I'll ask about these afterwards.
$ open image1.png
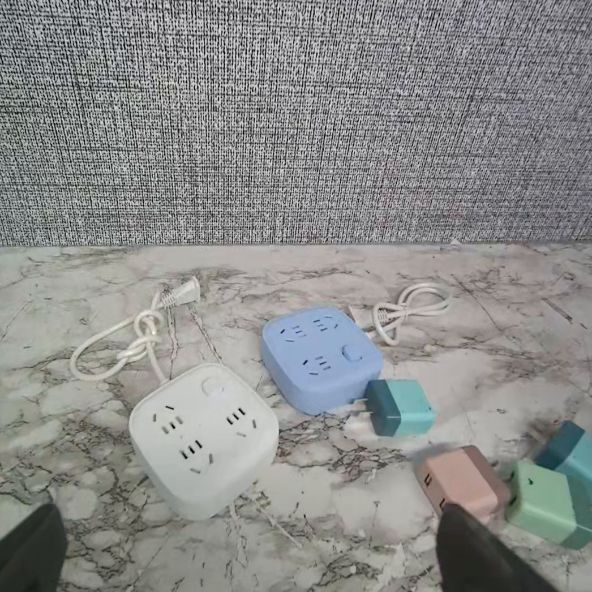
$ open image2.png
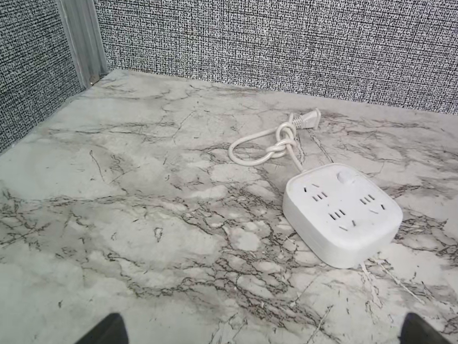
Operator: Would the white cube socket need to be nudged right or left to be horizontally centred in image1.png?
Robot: right
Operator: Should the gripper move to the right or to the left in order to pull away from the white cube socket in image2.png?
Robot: left
